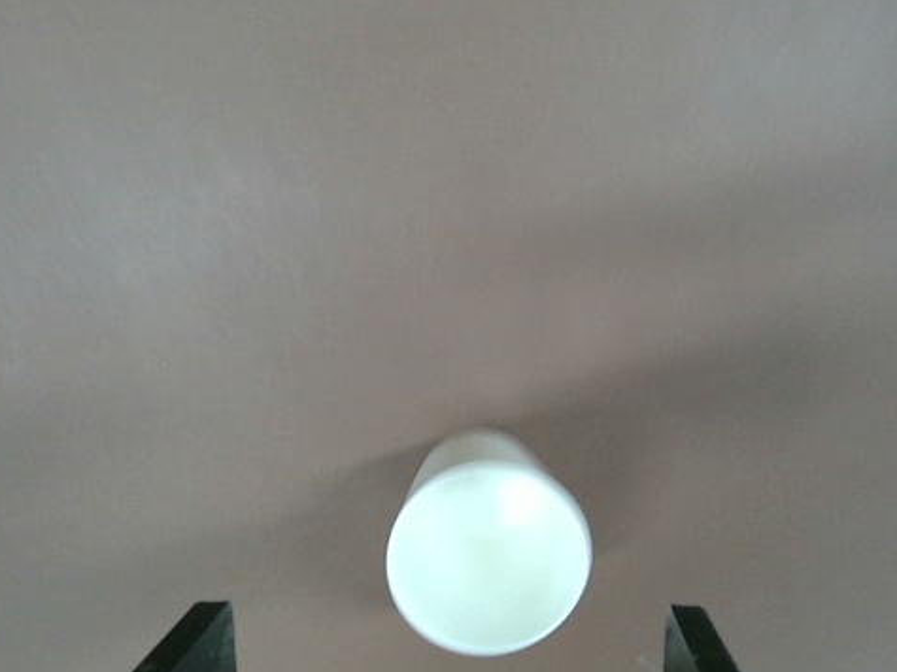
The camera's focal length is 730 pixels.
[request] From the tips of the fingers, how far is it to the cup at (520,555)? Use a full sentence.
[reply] The distance from the fingertips to the cup at (520,555) is 4.3 in.
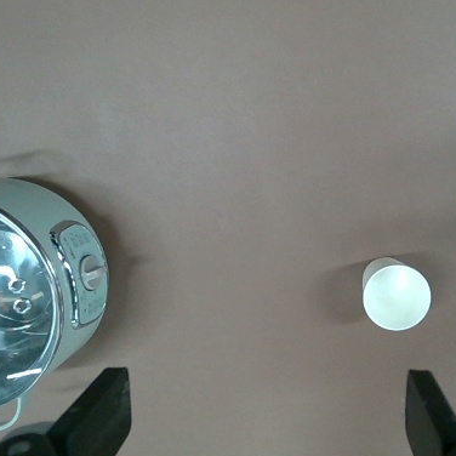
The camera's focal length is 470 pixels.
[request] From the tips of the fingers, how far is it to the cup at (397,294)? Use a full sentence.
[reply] The distance from the fingertips to the cup at (397,294) is 15.0 in.
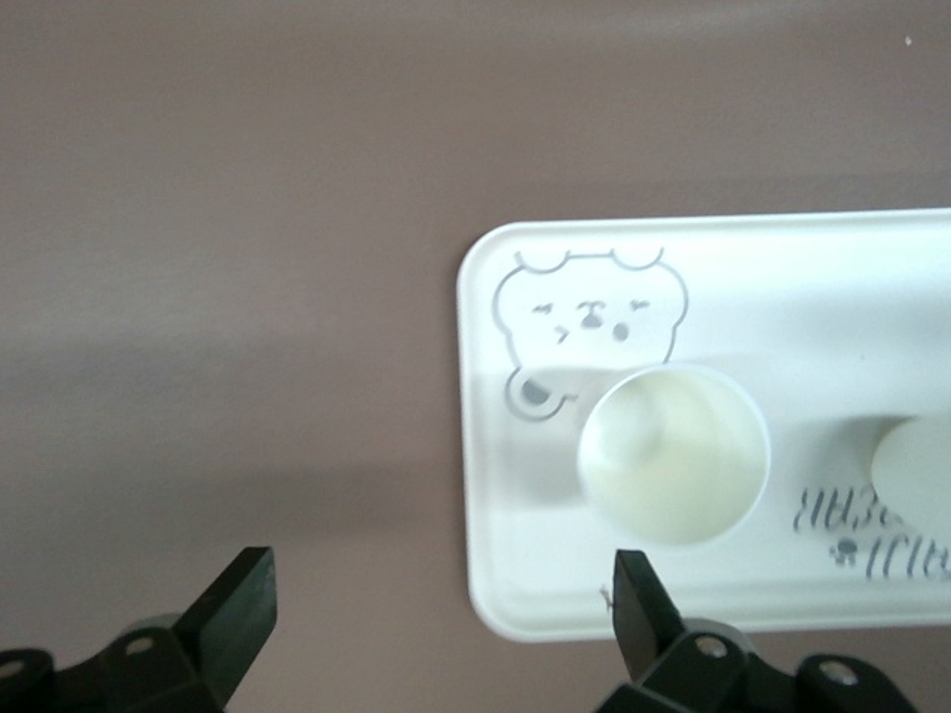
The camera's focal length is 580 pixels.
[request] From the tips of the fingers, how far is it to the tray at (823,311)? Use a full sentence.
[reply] The distance from the fingertips to the tray at (823,311) is 10.1 in.
